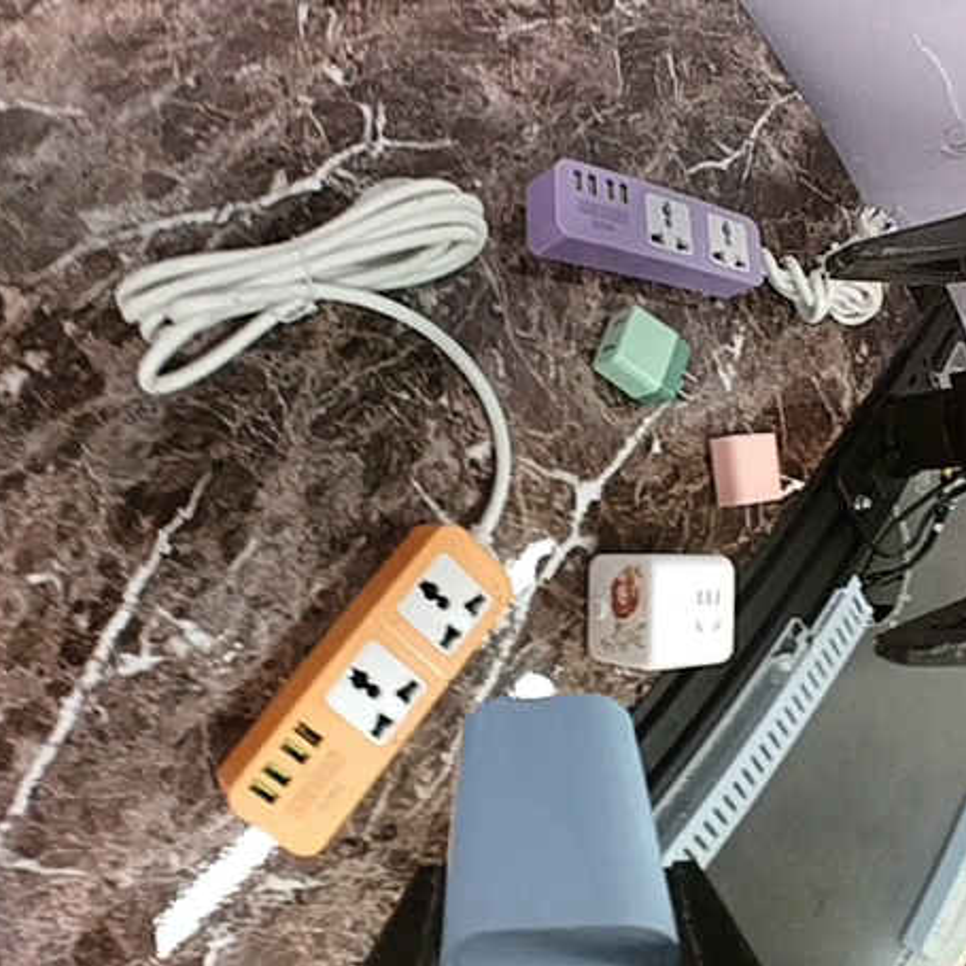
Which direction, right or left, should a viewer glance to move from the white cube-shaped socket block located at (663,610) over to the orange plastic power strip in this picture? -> left
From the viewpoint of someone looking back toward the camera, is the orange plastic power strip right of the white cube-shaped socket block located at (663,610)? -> yes
